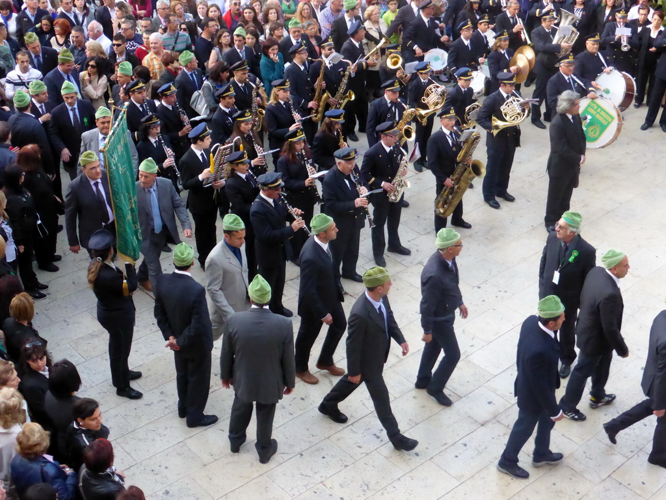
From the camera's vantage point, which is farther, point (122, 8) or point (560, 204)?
point (122, 8)

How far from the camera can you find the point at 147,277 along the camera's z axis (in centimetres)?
946

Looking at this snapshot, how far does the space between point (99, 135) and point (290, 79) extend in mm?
3283

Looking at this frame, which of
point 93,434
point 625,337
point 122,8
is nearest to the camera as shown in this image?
point 93,434

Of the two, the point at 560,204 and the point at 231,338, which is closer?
the point at 231,338

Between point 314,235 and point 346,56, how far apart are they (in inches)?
235

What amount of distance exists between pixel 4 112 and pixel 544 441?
7.67 metres

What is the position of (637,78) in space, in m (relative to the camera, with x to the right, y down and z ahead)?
(5.10, -2.88, 13.79)

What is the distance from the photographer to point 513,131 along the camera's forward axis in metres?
10.7

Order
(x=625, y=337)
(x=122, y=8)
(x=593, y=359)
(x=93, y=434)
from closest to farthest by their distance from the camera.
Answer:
(x=93, y=434) → (x=593, y=359) → (x=625, y=337) → (x=122, y=8)

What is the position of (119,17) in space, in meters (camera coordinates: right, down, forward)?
(-3.43, -3.72, 13.19)

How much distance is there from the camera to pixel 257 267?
30.9 feet

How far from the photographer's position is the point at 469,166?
32.8ft

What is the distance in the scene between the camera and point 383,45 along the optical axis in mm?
12961

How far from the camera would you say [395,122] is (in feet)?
33.5

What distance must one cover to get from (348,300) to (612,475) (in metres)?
3.49

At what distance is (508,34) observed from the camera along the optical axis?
1367 centimetres

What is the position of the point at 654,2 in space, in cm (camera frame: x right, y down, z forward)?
(547, -421, 1398)

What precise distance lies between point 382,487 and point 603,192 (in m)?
6.35

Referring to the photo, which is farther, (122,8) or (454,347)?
(122,8)

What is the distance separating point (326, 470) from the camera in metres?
6.90

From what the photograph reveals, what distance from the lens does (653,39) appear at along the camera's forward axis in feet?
42.9

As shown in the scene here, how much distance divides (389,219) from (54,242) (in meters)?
4.05
